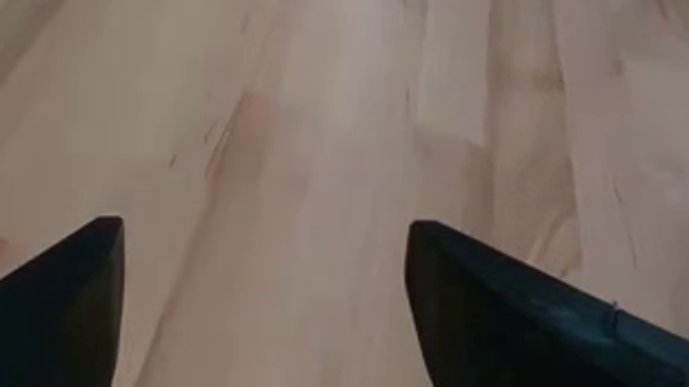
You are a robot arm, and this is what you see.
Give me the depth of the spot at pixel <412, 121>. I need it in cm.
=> Maybe 41.4cm.
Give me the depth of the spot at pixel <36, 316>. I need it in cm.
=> Maybe 6.9cm.
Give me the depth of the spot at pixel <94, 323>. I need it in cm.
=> Maybe 8.5cm.
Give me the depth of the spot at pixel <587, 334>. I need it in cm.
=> Maybe 7.7cm.
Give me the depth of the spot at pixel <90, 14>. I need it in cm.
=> Maybe 37.4cm.
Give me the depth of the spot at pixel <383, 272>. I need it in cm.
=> Maybe 34.1cm.
